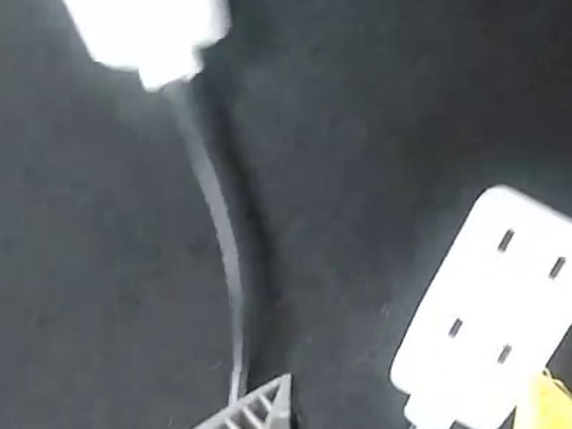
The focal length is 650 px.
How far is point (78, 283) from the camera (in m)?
0.182
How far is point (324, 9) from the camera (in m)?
0.160
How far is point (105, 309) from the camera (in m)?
0.181
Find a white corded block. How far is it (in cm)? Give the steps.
Pixel: (146, 15)
Edges: (76, 23), (228, 23)
Size in the image = 228 - 76 = 152 px
Real size ≈ 3.5 cm
Distance from the camera = focal length · real size / size in the image = 650 · 3.5 / 152 = 15.0 cm
